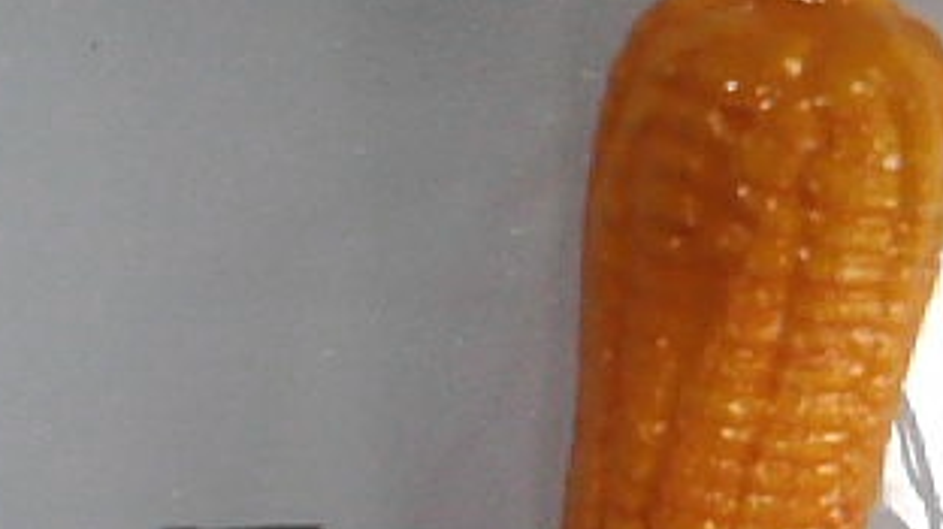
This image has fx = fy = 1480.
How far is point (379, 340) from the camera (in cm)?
21.9
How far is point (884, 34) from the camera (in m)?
0.17
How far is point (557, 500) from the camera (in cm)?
22.3
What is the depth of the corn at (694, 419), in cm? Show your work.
Actual size ≈ 3.7 cm
Edges: (580, 397), (885, 458)
Apparent size = √((885 − 580)² + (458 − 397)²) = 311 px
Distance = focal length × actual size / apparent size = 1480 × 3.7 / 311 = 17.6 cm
